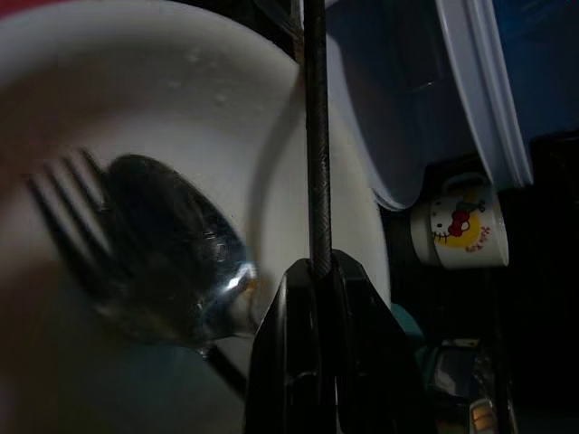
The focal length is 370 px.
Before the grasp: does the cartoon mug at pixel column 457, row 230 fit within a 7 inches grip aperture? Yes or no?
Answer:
Yes.
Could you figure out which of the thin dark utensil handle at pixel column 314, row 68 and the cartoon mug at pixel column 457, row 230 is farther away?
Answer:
It would be the cartoon mug.
